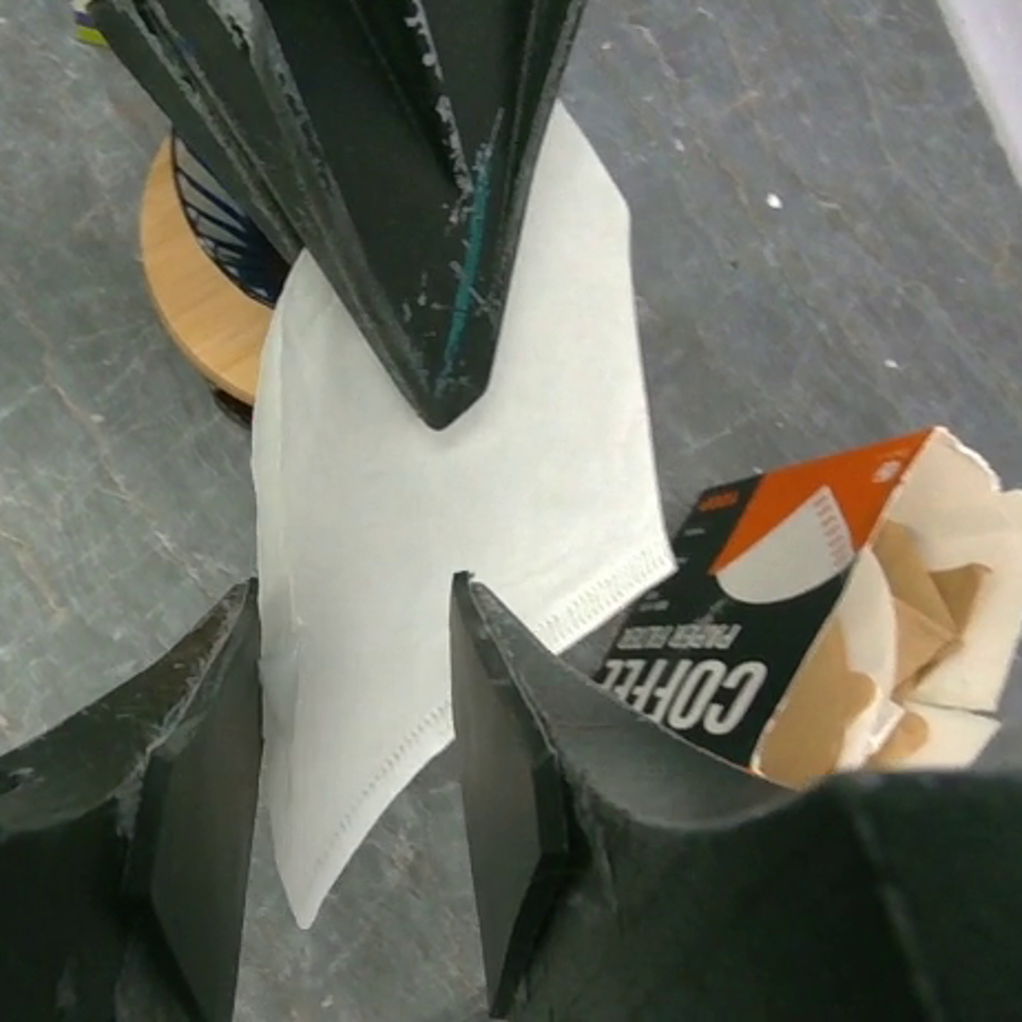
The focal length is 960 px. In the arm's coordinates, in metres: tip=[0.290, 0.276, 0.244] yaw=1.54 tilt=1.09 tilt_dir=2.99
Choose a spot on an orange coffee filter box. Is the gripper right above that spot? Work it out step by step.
Orange coffee filter box: at (885, 624)
Spot straight below the gripper: (336, 609)
Gap right in the picture ≈ 0.218 m
Gap up in the picture ≈ 0.007 m
Picture right, in the arm's axes = (cos(yaw), sin(yaw)) = (cos(1.54), sin(1.54)) = (0.031, 1.000)
Picture up, in the arm's axes = (-sin(yaw), cos(yaw)) = (-1.000, 0.031)
Move = gap right · picture right + gap up · picture up = 0.218 · (0.031, 1.000) + 0.007 · (-1.000, 0.031) = (0.000, 0.218) m
New position = tip + move = (0.290, 0.276) + (0.000, 0.218) = (0.290, 0.494) m
Distance to move = √(0.000² + 0.218²) = 0.218 m
Lined up (within 0.02 m)? 0.218 ≥ 0.02, so no
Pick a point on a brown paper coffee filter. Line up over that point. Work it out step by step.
Brown paper coffee filter: at (832, 691)
Spot straight below the gripper: (336, 609)
Gap right in the picture ≈ 0.192 m
Gap up in the picture ≈ -0.016 m
Picture right, in the arm's axes = (cos(yaw), sin(yaw)) = (cos(1.54), sin(1.54)) = (0.031, 1.000)
Picture up, in the arm's axes = (-sin(yaw), cos(yaw)) = (-1.000, 0.031)
Move = gap right · picture right + gap up · picture up = 0.192 · (0.031, 1.000) + (-0.016) · (-1.000, 0.031) = (0.022, 0.192) m
New position = tip + move = (0.290, 0.276) + (0.022, 0.192) = (0.312, 0.468) m
Distance to move = √(0.022² + 0.192²) = 0.193 m
Lined up to begin with (within 0.02 m)? 0.193 ≥ 0.02, so no
